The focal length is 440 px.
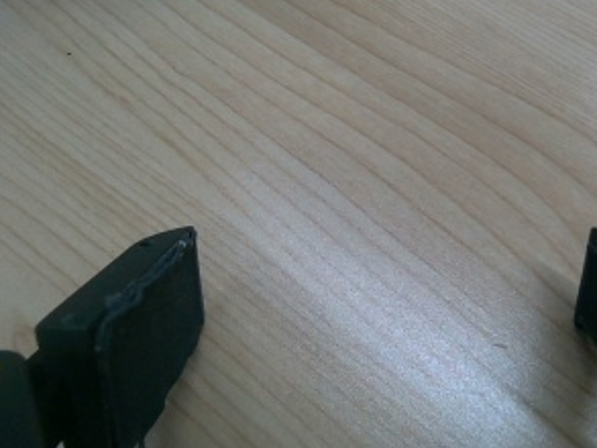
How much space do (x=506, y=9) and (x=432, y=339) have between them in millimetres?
118

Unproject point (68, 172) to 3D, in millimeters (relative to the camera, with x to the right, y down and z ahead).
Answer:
(-62, -14, 129)

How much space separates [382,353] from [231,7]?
0.415ft

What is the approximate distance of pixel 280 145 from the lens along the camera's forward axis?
126 mm

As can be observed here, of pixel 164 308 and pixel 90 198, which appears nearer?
pixel 164 308

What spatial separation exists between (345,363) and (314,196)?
0.142ft

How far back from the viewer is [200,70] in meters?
0.143

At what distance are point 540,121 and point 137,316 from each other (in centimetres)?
11.6

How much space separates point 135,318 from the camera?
0.224 feet

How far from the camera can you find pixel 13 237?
12.1cm

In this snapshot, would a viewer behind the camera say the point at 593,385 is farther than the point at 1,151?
No

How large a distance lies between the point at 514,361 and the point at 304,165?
0.233 ft

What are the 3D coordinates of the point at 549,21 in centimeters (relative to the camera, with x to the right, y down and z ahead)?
(8.4, -6.8, 13.9)

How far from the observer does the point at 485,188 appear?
0.368 ft

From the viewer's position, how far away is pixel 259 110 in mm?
132

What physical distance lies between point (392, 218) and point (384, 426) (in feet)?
0.159

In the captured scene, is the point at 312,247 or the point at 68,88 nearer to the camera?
the point at 312,247

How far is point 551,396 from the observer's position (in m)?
0.088

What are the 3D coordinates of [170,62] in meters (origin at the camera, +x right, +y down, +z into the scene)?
(-0.040, -0.051, 0.146)

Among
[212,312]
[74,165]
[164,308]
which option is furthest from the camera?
[74,165]

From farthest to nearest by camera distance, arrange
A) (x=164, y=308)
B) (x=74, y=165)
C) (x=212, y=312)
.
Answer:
(x=74, y=165) → (x=212, y=312) → (x=164, y=308)

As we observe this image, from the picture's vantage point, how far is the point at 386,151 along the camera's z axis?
0.121 m

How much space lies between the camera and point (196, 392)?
9.7cm
